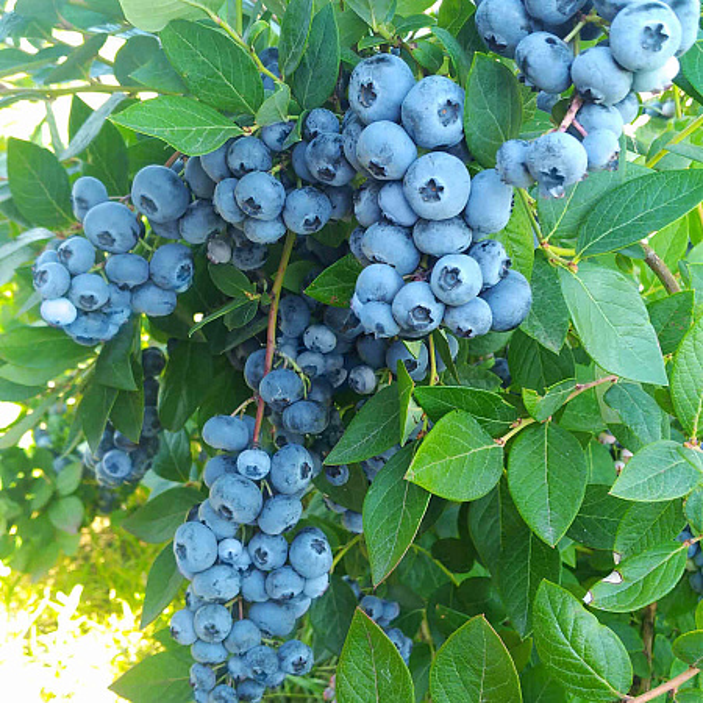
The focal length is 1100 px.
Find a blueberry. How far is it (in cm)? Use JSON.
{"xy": [435, 113], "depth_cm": 24.0}
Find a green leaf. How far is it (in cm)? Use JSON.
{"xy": [392, 514], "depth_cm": 26.9}
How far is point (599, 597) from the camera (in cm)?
26.1
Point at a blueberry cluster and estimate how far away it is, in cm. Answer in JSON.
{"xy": [114, 275], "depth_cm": 30.6}
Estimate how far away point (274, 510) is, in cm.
29.5
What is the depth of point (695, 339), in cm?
25.8
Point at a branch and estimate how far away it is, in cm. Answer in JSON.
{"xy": [272, 325], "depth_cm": 30.9}
